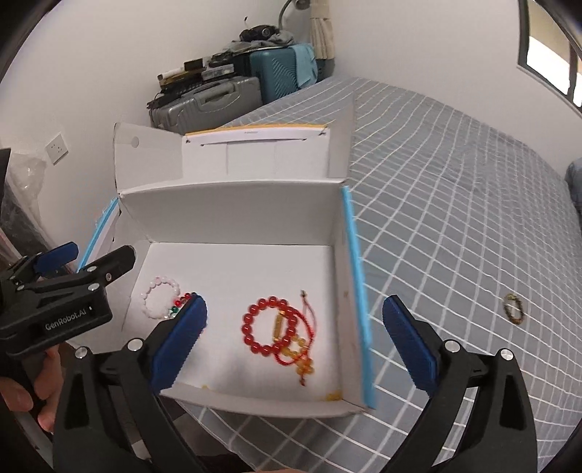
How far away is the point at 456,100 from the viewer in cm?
71.1

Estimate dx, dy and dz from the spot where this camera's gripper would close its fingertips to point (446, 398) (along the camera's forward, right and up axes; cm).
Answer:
(-8.8, 4.2, -1.1)

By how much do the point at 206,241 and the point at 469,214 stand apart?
21.30 inches

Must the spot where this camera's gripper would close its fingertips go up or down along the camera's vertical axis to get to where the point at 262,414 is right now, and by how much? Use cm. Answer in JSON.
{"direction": "down", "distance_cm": 8.2}

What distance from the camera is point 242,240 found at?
1.102ft

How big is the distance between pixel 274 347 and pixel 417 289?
0.213 metres

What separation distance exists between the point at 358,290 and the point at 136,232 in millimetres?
351

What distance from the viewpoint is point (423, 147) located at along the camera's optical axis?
1.921ft

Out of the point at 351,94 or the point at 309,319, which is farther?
the point at 351,94

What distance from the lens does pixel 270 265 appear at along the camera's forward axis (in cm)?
32.0

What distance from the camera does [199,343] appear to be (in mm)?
247

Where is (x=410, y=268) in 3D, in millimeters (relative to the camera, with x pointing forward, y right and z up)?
(309, 172, -48)

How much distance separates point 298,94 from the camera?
2.763 feet

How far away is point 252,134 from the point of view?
1.452ft

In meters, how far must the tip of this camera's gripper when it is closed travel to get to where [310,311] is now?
0.159

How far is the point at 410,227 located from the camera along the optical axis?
366mm

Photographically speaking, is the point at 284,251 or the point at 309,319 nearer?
the point at 309,319

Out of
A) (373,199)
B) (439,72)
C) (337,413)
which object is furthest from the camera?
(439,72)

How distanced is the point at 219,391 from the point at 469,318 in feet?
1.170

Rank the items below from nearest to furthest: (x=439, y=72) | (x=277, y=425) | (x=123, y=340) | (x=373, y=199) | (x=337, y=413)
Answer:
(x=337, y=413) → (x=277, y=425) → (x=123, y=340) → (x=373, y=199) → (x=439, y=72)

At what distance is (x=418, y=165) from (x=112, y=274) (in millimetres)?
644

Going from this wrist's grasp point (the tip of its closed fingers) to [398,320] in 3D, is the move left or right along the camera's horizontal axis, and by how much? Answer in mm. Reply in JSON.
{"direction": "right", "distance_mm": 45}

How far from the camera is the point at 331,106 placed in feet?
2.512

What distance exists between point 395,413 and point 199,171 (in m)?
0.572

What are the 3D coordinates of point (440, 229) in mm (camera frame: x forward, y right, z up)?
(365, 272, 15)

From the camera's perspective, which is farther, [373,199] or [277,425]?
[373,199]

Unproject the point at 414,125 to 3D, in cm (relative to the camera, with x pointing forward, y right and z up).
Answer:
(67.9, 43.8, 41.7)
